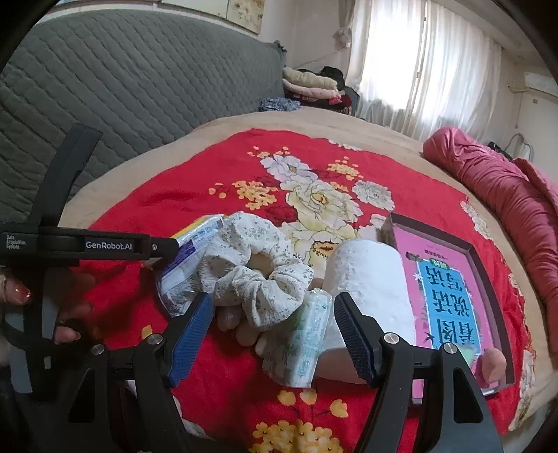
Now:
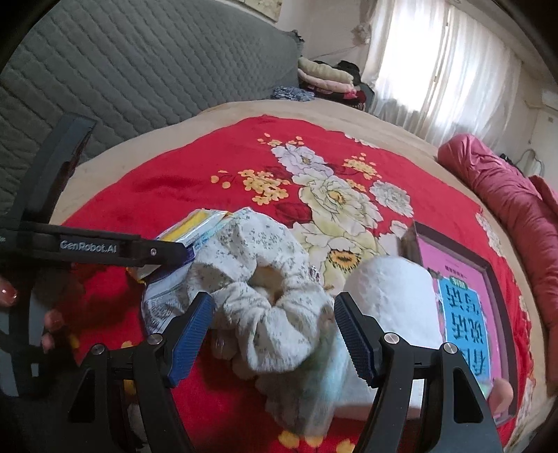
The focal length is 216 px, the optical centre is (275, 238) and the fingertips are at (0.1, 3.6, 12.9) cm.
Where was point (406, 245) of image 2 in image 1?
[385, 234]
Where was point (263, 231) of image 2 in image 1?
[253, 227]
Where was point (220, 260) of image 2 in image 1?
[224, 252]
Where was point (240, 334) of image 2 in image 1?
[245, 302]
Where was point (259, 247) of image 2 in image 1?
[251, 239]
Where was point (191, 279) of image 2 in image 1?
[203, 269]
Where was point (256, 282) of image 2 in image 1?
[252, 265]
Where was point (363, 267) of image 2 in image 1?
[337, 249]
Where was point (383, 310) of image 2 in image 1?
[351, 278]
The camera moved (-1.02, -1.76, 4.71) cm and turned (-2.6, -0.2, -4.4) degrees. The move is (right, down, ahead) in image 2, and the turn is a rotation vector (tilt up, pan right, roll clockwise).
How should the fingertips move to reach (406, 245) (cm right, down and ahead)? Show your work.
In image 1: (385, 234)
Lens distortion: too large to triangulate
Depth ≈ 27.3 cm
Right of the camera ≈ 19.2 cm
Down from the camera ≈ 1.0 cm
From the fingertips = (right, down, depth) - fingertips = (19.2, 1.0, 27.3) - (0.1, 3.6, 12.9) = (19.1, -2.6, 14.4) cm
Between the fingers? no
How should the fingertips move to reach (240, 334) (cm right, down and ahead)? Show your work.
In image 1: (245, 302)
Lens distortion: too large to triangulate
Depth ≈ 11.0 cm
Right of the camera ≈ -1.9 cm
Down from the camera ≈ 5.3 cm
From the fingertips = (right, down, depth) - fingertips = (-1.9, 5.3, 11.0) - (0.1, 3.6, 12.9) = (-2.0, 1.7, -1.9) cm
Between the fingers? maybe
